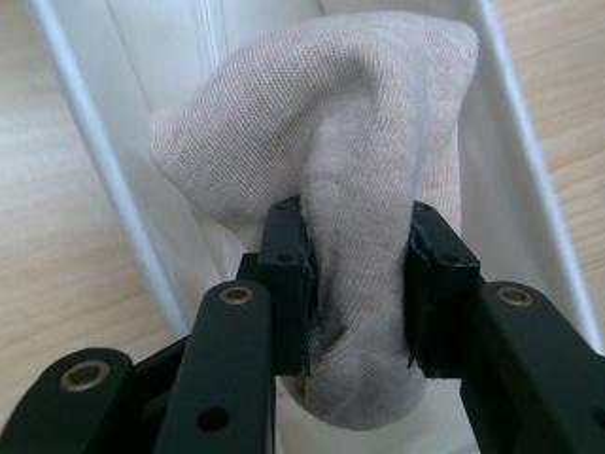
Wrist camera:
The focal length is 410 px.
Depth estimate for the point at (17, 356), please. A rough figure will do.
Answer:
7 inches.
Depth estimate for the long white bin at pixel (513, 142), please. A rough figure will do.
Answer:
9 inches.
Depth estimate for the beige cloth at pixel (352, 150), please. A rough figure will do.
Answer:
3 inches.
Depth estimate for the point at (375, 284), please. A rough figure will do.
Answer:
3 inches.
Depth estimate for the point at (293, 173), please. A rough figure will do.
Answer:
4 inches.
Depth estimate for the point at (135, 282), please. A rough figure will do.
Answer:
7 inches.
